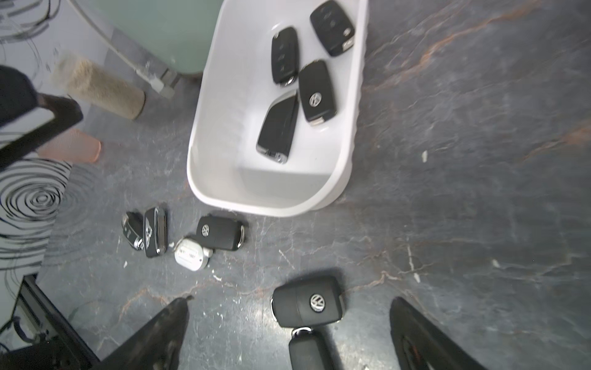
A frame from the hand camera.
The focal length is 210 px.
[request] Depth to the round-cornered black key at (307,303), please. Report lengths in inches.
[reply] About 6.9 inches from the camera.
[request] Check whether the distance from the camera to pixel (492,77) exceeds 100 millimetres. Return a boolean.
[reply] true
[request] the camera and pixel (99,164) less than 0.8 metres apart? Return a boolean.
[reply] true
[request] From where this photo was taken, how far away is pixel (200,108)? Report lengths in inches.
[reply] 8.5 inches or so.
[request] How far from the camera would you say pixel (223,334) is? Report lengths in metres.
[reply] Its depth is about 0.227 metres.
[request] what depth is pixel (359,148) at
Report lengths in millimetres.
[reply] I'd estimate 198 millimetres.
